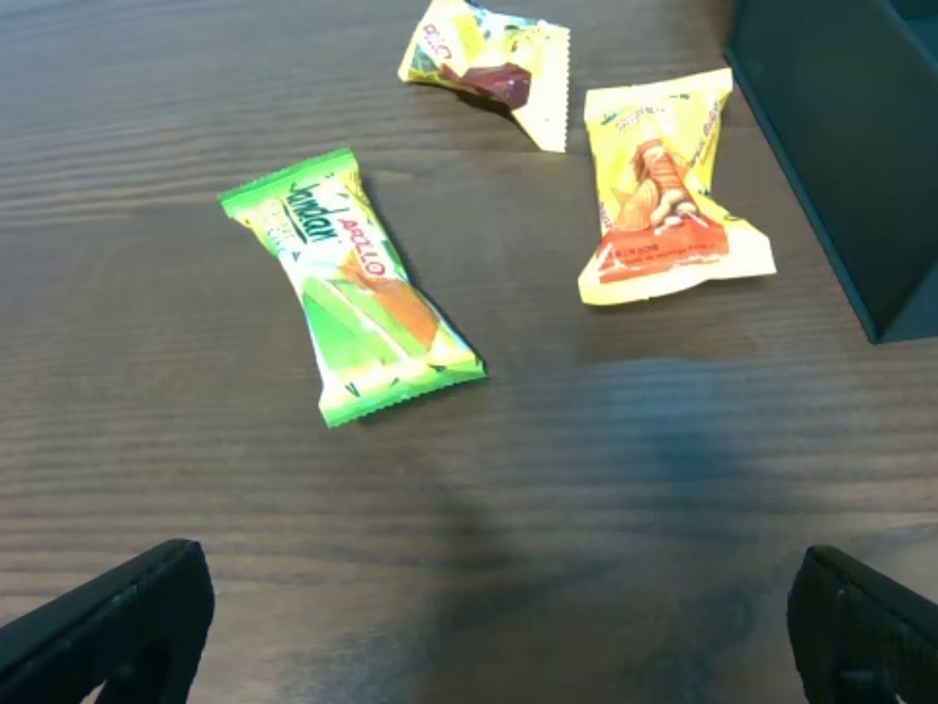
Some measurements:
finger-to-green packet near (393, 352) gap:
0.126 m
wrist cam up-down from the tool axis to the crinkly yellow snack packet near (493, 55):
0.067 m up
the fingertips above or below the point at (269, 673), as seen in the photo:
above
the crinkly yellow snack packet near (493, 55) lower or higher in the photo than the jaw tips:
higher
